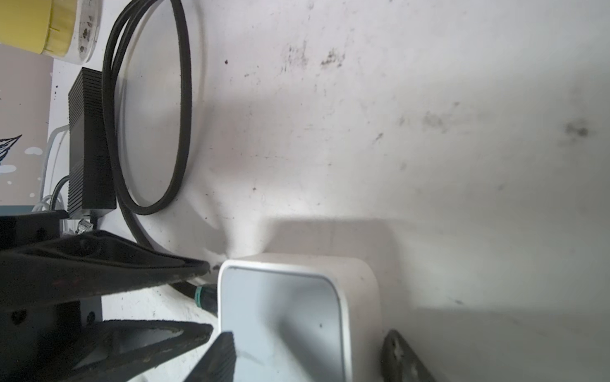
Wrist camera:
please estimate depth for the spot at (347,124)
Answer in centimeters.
approx. 10.9 cm
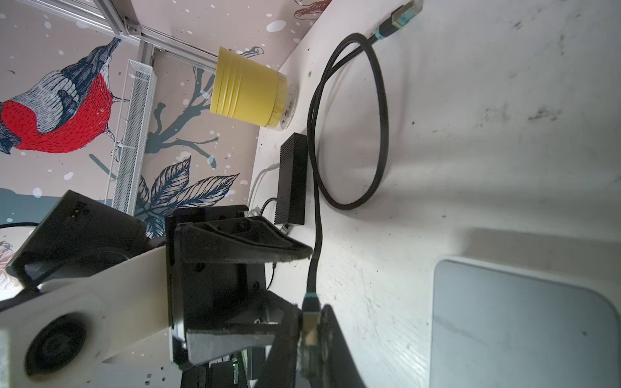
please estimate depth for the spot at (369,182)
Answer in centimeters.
approx. 22.0 cm
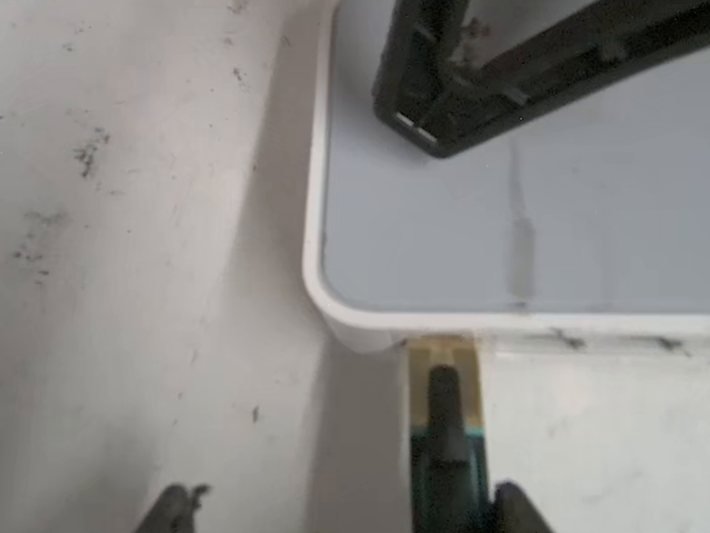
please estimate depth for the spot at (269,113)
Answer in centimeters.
approx. 14.1 cm
